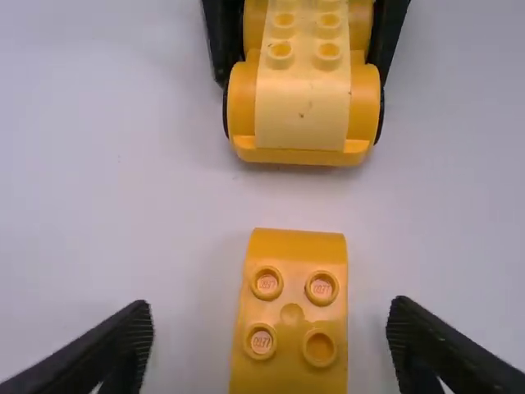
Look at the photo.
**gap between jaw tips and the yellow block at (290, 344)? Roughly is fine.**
12 millimetres, roughly.

